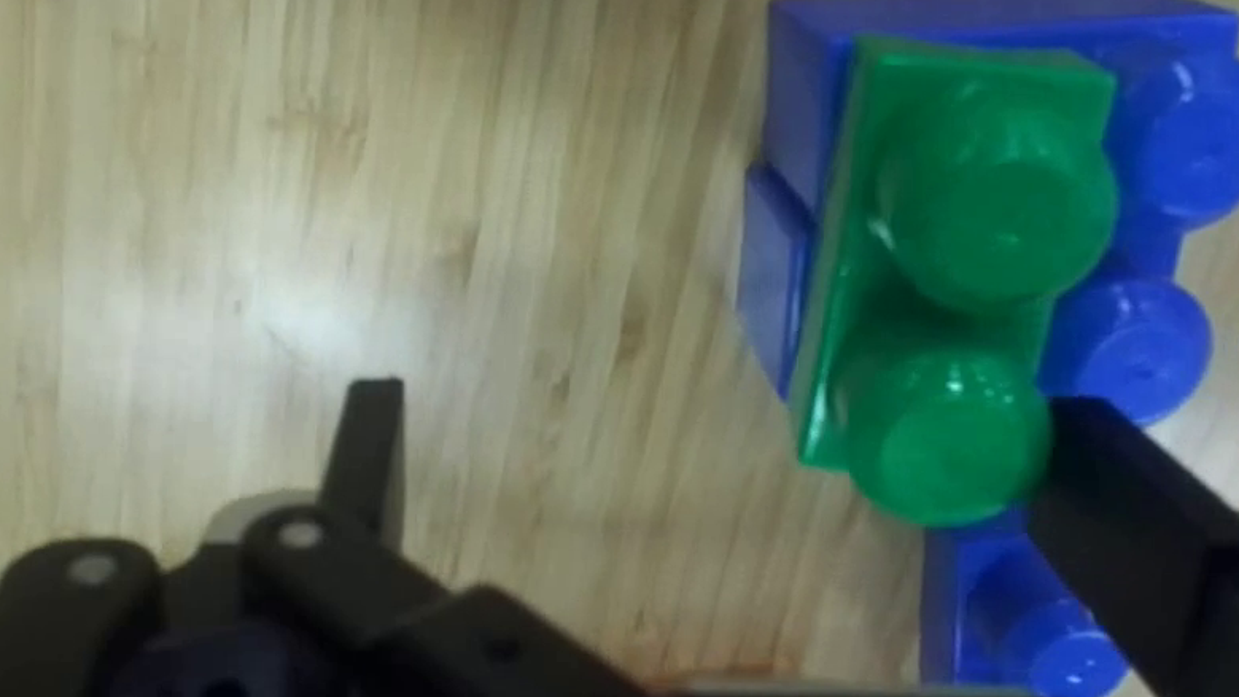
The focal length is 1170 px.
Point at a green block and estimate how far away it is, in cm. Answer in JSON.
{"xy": [974, 196], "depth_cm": 13.9}
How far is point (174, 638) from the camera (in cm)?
10.8
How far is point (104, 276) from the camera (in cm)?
22.8
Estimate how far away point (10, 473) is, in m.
0.245
